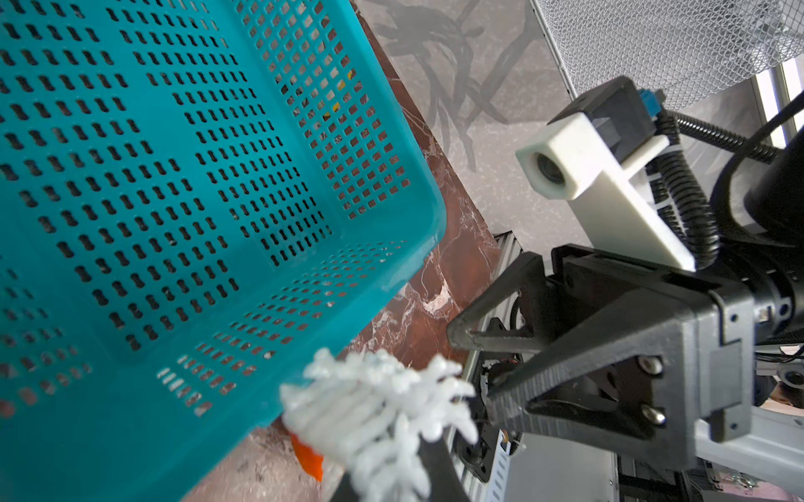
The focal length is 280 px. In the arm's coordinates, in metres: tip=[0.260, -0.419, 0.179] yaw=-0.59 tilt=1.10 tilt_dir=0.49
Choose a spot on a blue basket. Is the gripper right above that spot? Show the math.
Blue basket: at (222, 204)
Going straight down, the gripper lands at: (248, 398)
Gap right in the picture ≈ -0.049 m
Gap up in the picture ≈ 0.129 m
Picture right, in the arm's axes = (cos(yaw), sin(yaw)) = (cos(-0.59), sin(-0.59)) = (0.831, -0.556)
Picture up, in the arm's axes = (-sin(yaw), cos(yaw)) = (0.556, 0.831)
Move = gap right · picture right + gap up · picture up = -0.049 · (0.831, -0.556) + 0.129 · (0.556, 0.831) = (0.031, 0.134) m
Target = tip + move = (0.260, -0.419) + (0.031, 0.134) = (0.291, -0.285) m
Length of the move = √(0.031² + 0.134²) = 0.138 m
Lined up (within 0.02 m)? 0.138 ≥ 0.02, so no
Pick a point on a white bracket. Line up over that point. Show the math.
White bracket: at (621, 222)
Going straight down, the gripper lands at: (248, 398)
Gap right in the picture ≈ 0.085 m
Gap up in the picture ≈ 0.074 m
Picture right, in the arm's axes = (cos(yaw), sin(yaw)) = (cos(-0.59), sin(-0.59)) = (0.831, -0.556)
Picture up, in the arm's axes = (-sin(yaw), cos(yaw)) = (0.556, 0.831)
Move = gap right · picture right + gap up · picture up = 0.085 · (0.831, -0.556) + 0.074 · (0.556, 0.831) = (0.112, 0.014) m
Target = tip + move = (0.260, -0.419) + (0.112, 0.014) = (0.372, -0.405) m
Length of the move = √(0.112² + 0.014²) = 0.113 m
Already lined up (within 0.02 m)? 0.113 ≥ 0.02, so no
